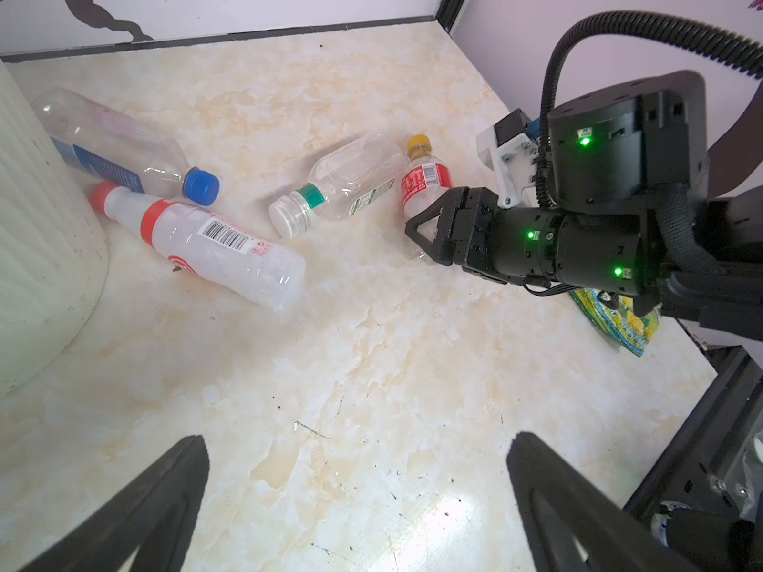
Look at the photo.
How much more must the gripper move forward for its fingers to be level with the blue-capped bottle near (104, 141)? 25.2 centimetres
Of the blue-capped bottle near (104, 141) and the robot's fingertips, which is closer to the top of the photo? the blue-capped bottle near (104, 141)
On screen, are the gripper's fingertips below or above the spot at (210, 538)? above
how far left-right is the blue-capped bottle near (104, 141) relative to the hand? 22.7 centimetres left
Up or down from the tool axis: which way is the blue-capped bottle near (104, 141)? up
